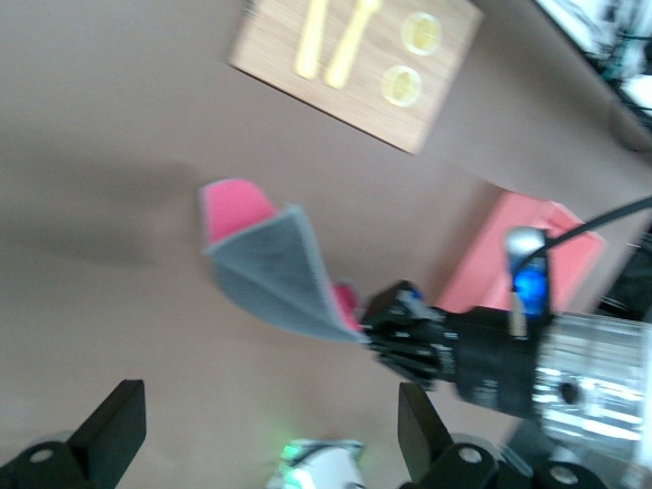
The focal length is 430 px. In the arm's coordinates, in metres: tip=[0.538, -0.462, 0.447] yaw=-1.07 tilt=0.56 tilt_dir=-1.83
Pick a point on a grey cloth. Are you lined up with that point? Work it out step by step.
Grey cloth: pixel (268, 266)
Going straight down, the gripper lands at: (139, 132)
Error right in the picture ≈ 0.092 m
Error up in the picture ≈ -0.114 m
Picture right, in the arm's axes = (cos(yaw), sin(yaw)) = (cos(-1.07), sin(-1.07)) = (0.480, -0.877)
Picture up, in the arm's axes = (-sin(yaw), cos(yaw)) = (0.877, 0.480)
Move = error right · picture right + error up · picture up = 0.092 · (0.480, -0.877) + (-0.114) · (0.877, 0.480) = (-0.056, -0.135) m
New position = tip + move = (0.538, -0.462) + (-0.056, -0.135) = (0.482, -0.597) m
Length of the move = √((-0.056)² + (-0.135)²) = 0.146 m
Lined up (within 0.02 m)? 0.146 ≥ 0.02, so no
